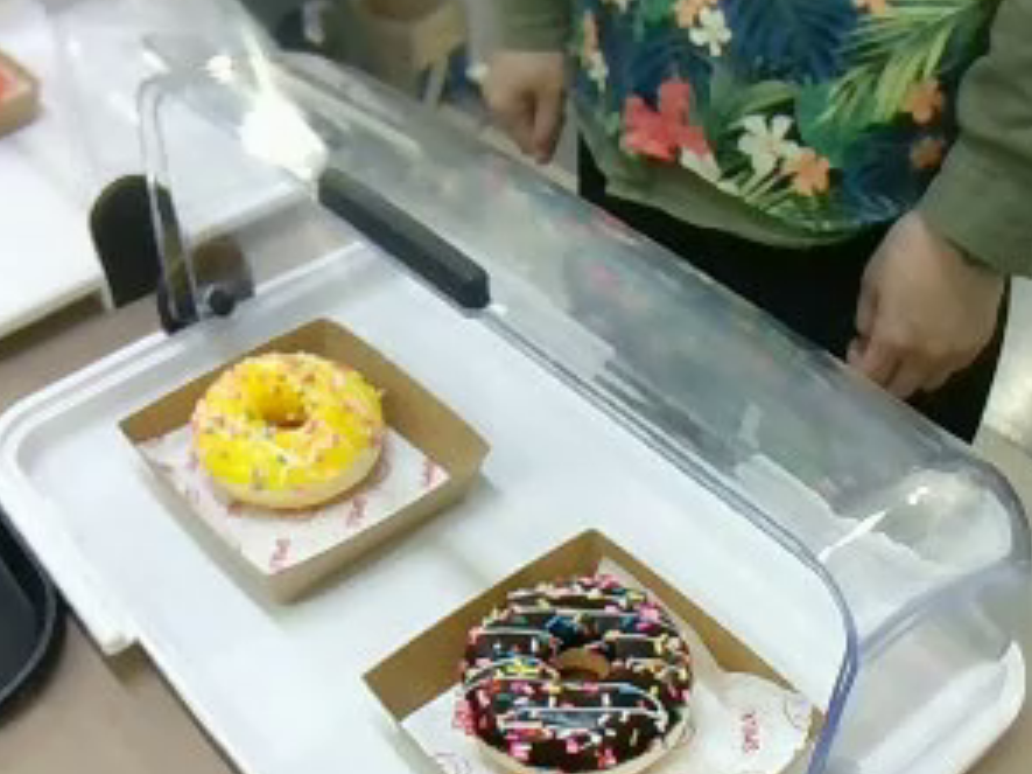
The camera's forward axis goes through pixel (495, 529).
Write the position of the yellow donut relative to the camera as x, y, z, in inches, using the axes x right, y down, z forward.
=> [-3.9, -1.9, 23.9]
